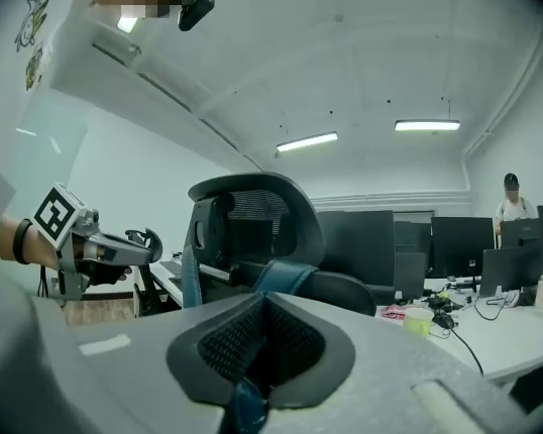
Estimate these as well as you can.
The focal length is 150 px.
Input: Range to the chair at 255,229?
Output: 279mm.
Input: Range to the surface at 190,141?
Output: 2251mm.
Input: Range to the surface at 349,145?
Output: 2928mm.
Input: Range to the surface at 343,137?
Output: 2756mm.
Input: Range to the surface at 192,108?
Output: 2200mm.
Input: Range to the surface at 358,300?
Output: 177mm.
